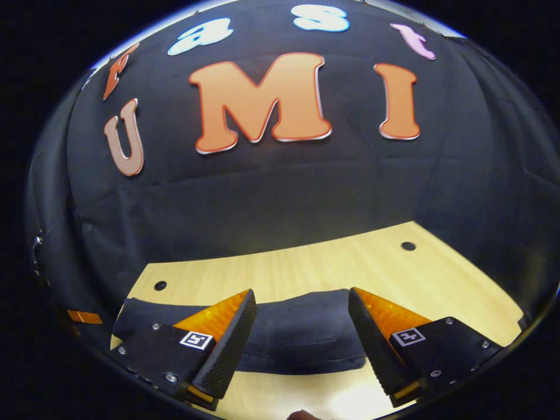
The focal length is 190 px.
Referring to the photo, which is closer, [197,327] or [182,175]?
[197,327]

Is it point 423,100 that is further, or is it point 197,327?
point 423,100

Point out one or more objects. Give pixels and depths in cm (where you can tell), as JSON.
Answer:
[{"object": "table", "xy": [447, 280], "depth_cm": 31.4}, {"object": "jeans", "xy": [301, 332]}]

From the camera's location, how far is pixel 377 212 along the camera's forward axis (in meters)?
0.57

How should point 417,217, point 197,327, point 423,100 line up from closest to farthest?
point 197,327 → point 423,100 → point 417,217

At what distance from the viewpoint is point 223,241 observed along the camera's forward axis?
583 millimetres

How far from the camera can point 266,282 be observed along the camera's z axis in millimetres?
468

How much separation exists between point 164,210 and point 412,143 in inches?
32.11

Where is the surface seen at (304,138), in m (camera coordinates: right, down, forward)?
(0.057, -0.203, 0.433)

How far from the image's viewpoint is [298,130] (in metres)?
0.42

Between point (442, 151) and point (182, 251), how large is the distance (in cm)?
103.3

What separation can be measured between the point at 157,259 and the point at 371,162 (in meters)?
0.85

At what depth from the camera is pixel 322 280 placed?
44.0 centimetres

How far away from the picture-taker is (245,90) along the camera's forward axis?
1.180ft

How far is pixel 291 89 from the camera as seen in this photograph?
36.5cm

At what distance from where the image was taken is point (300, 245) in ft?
2.02

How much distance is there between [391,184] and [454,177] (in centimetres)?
36.0

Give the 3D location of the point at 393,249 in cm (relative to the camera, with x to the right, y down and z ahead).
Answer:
(35.9, 14.2, 50.4)
